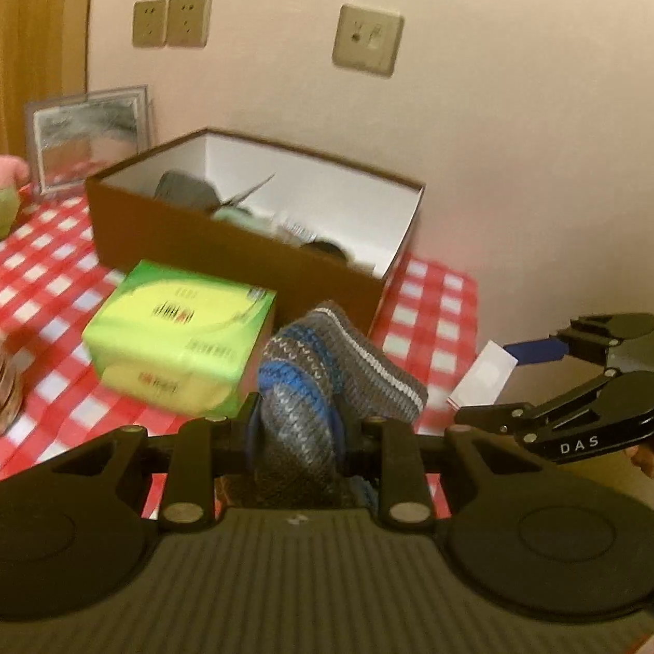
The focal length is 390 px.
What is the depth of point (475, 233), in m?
0.501
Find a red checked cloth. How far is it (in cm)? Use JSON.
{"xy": [40, 285], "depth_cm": 40.0}
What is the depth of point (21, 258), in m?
0.432
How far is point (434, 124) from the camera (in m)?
0.444
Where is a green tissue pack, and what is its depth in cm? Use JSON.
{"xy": [178, 341], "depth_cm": 26.0}
